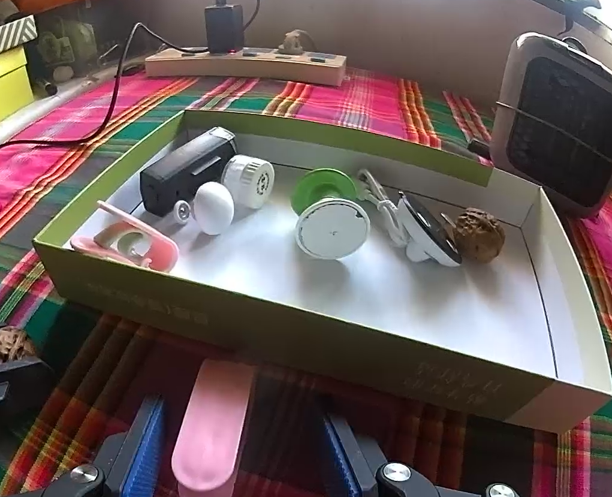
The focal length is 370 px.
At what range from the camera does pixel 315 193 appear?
0.598 feet

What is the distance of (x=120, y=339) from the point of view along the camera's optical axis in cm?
13.4

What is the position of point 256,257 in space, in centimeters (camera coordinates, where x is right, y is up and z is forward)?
(-2.4, -0.4, 17.5)

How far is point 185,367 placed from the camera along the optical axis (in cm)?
12.9

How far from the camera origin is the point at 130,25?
0.519 meters

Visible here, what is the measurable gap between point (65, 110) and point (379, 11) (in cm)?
45.7

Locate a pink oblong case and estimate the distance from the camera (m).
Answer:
(212, 442), 0.088 m

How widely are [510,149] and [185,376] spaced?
282 mm

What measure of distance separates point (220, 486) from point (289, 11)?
2.037 ft

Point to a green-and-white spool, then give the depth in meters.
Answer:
(329, 220), 0.162 meters

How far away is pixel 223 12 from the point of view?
1.268 ft

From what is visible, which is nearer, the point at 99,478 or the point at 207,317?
the point at 99,478

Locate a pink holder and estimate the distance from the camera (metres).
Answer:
(131, 244), 0.142 metres

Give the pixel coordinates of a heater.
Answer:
(563,124)

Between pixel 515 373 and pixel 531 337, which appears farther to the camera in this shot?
pixel 531 337

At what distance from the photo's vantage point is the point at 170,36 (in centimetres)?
57.0

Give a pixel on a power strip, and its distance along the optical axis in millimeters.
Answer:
(245, 64), 407 millimeters

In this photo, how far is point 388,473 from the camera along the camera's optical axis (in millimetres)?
74

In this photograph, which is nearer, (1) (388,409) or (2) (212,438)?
(2) (212,438)

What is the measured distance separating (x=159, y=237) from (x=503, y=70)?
1.845 ft

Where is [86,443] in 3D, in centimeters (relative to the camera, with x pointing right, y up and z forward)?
(-7.6, -6.7, 10.0)

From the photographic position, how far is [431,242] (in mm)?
163
